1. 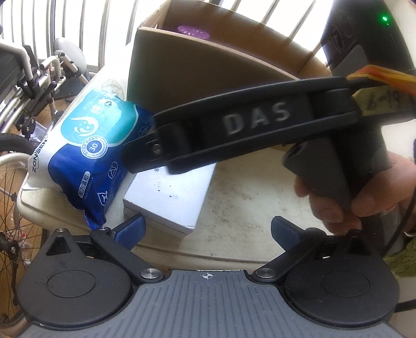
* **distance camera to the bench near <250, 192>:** 22.1 cm
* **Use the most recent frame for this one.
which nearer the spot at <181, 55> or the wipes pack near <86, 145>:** the wipes pack near <86, 145>
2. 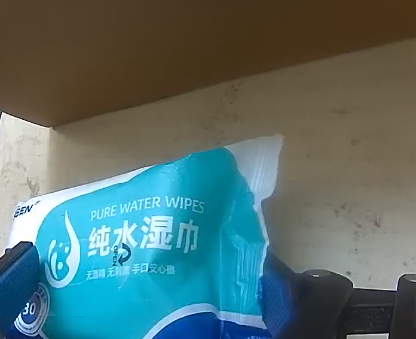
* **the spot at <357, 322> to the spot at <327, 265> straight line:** 7.4 cm
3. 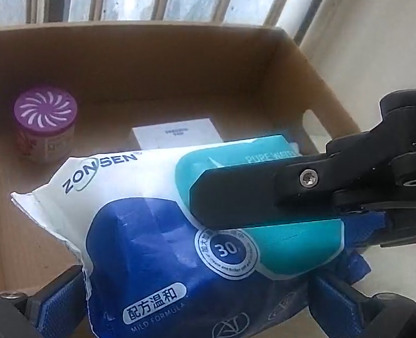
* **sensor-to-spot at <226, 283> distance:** 12.0 cm
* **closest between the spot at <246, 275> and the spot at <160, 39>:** the spot at <246, 275>
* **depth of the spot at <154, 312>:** 11.3 cm
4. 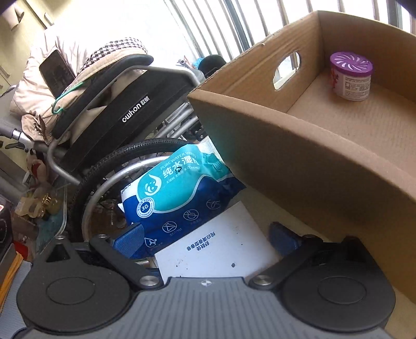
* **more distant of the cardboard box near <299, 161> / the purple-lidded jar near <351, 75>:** the purple-lidded jar
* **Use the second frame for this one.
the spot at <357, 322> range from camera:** 8.7 cm
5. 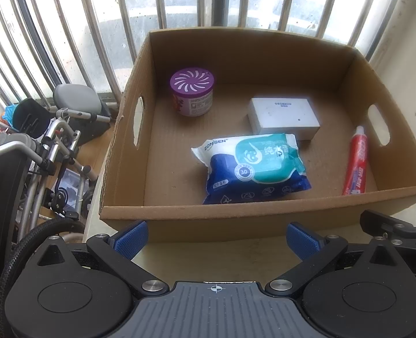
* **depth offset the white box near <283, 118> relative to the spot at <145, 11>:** -21.2 cm
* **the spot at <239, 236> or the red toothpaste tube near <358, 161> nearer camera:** the spot at <239, 236>
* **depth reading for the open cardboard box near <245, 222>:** 16.3 cm
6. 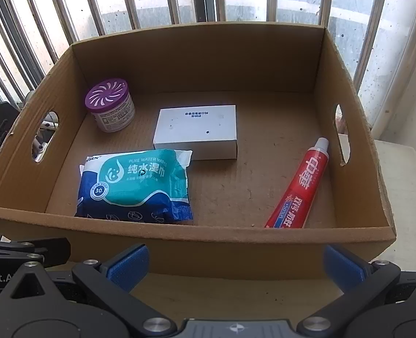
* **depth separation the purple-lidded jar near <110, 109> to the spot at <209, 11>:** 21.1 cm
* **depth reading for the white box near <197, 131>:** 30.0 cm
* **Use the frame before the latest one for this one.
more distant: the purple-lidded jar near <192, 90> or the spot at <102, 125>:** the spot at <102, 125>
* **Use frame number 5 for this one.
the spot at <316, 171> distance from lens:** 28.5 cm
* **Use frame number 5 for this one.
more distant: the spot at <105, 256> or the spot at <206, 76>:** the spot at <206, 76>
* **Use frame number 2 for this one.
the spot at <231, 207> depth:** 11.8 cm
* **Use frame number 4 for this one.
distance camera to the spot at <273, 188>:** 15.6 cm
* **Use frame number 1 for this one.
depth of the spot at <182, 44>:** 13.5 cm
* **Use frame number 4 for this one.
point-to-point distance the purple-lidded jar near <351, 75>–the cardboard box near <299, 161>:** 19.3 cm
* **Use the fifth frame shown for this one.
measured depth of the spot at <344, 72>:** 31.7 cm
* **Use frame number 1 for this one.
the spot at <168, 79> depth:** 16.6 cm
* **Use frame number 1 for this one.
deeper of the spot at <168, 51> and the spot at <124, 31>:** the spot at <124, 31>
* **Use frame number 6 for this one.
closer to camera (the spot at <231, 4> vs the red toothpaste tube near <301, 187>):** the red toothpaste tube near <301, 187>
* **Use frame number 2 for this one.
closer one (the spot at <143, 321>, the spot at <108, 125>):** the spot at <143, 321>
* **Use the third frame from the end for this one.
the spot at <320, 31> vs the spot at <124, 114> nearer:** the spot at <320, 31>
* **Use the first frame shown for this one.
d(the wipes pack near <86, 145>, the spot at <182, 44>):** 11.0 cm
